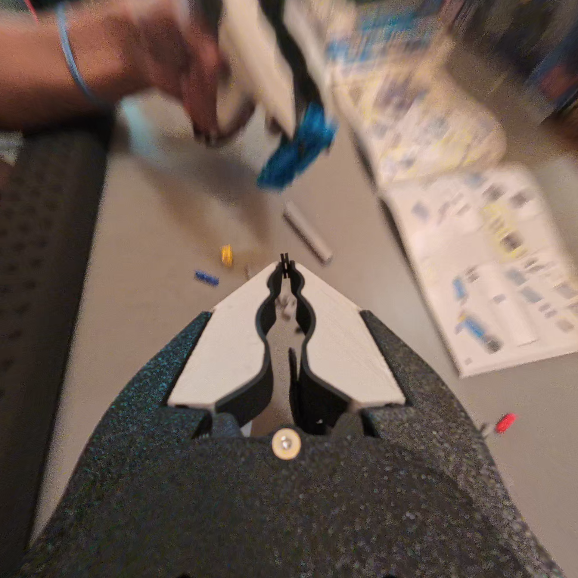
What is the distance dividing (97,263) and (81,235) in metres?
0.033

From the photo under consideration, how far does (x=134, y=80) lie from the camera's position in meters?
0.241

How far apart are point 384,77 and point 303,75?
243 mm

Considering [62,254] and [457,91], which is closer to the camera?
[62,254]

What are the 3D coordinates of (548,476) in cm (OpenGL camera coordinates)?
(17.2, -12.4, -16.1)

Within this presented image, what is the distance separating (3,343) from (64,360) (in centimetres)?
4.1

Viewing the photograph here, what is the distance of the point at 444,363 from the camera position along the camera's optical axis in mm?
191

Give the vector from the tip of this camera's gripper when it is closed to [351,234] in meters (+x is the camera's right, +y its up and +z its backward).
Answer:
(0.062, 0.038, -0.085)

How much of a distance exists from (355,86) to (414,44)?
12.1cm

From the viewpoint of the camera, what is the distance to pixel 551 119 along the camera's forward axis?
27.4 centimetres

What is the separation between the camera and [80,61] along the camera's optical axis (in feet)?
0.768

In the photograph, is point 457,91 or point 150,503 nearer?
point 150,503

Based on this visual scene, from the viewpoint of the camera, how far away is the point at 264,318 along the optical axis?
3.90 inches

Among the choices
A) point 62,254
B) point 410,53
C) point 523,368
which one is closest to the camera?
point 523,368

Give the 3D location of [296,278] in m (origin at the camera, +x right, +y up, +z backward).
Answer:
(0.004, 0.006, -0.125)

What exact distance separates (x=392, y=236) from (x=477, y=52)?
31.5cm

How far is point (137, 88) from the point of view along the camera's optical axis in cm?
24.9

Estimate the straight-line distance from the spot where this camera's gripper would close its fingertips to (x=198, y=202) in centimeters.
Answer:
16.5

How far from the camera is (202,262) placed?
0.235m

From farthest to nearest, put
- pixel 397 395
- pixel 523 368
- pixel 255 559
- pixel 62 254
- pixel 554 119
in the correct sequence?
pixel 554 119, pixel 62 254, pixel 523 368, pixel 397 395, pixel 255 559

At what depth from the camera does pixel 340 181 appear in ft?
0.858

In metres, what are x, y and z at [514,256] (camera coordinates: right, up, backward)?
(0.198, 0.028, -0.213)

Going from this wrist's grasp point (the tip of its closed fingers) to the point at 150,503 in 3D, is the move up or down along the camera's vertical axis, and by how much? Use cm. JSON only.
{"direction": "down", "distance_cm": 5.3}

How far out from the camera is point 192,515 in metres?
0.042

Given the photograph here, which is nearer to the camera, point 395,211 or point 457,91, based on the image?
point 395,211

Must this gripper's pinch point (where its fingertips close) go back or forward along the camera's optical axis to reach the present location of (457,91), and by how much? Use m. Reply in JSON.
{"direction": "forward", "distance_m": 0.146}

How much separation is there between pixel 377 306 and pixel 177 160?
0.276 m
